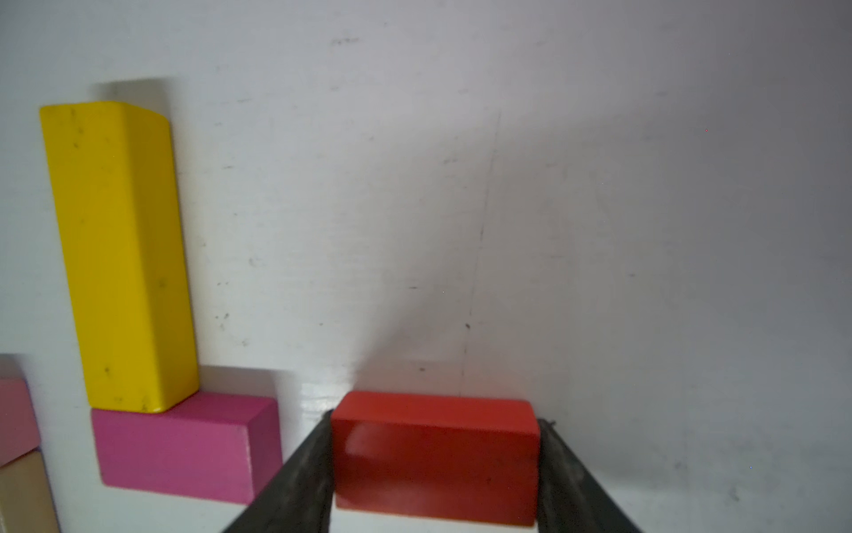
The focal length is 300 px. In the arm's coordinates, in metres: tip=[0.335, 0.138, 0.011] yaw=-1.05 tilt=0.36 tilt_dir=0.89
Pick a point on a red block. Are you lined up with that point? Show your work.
Red block: at (430, 456)
Where the gripper would land: (441, 438)
Error right in the picture ≈ -0.002 m
Error up in the picture ≈ 0.002 m
Picture right, in the arm's axes = (cos(yaw), sin(yaw)) = (cos(-1.05), sin(-1.05)) = (0.498, -0.867)
Picture up, in the arm's axes = (-sin(yaw), cos(yaw)) = (0.867, 0.498)
Move = error right × picture right + error up × picture up = -0.002 × (0.498, -0.867) + 0.002 × (0.867, 0.498) = (0.001, 0.003) m
Target = tip + move = (0.335, 0.138) + (0.001, 0.003) = (0.336, 0.141) m
Length of the move = √(0.001² + 0.003²) = 0.003 m
Lined up (within 0.02 m)? 0.003 < 0.02, so yes
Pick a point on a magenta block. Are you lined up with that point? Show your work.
Magenta block: at (199, 450)
Where the gripper would land: (441, 438)
Error right in the picture ≈ -0.079 m
Error up in the picture ≈ -0.008 m
Picture right, in the arm's axes = (cos(yaw), sin(yaw)) = (cos(-1.05), sin(-1.05)) = (0.498, -0.867)
Picture up, in the arm's axes = (-sin(yaw), cos(yaw)) = (0.867, 0.498)
Move = error right × picture right + error up × picture up = -0.079 × (0.498, -0.867) + (-0.008) × (0.867, 0.498) = (-0.046, 0.065) m
Target = tip + move = (0.335, 0.138) + (-0.046, 0.065) = (0.289, 0.203) m
Length of the move = √((-0.046)² + 0.065²) = 0.080 m
Lined up (within 0.02 m)? 0.080 ≥ 0.02, so no
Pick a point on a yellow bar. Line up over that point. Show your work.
Yellow bar: at (108, 141)
Where the gripper would land: (441, 438)
Error right in the picture ≈ -0.098 m
Error up in the picture ≈ 0.084 m
Picture right, in the arm's axes = (cos(yaw), sin(yaw)) = (cos(-1.05), sin(-1.05)) = (0.498, -0.867)
Picture up, in the arm's axes = (-sin(yaw), cos(yaw)) = (0.867, 0.498)
Move = error right × picture right + error up × picture up = -0.098 × (0.498, -0.867) + 0.084 × (0.867, 0.498) = (0.024, 0.127) m
Target = tip + move = (0.335, 0.138) + (0.024, 0.127) = (0.359, 0.265) m
Length of the move = √(0.024² + 0.127²) = 0.129 m
Lined up already (within 0.02 m)? 0.129 ≥ 0.02, so no
